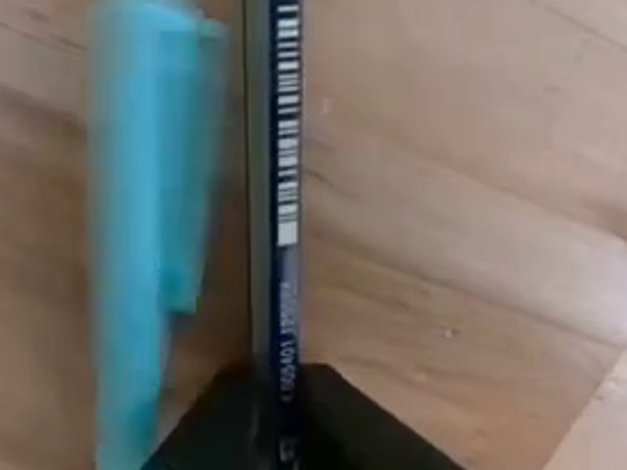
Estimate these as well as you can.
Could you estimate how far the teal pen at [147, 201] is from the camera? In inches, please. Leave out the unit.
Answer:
3.4
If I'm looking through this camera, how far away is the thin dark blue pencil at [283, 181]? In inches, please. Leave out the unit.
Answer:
3.5
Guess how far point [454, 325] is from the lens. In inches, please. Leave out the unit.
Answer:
4.0
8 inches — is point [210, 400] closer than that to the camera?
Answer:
yes
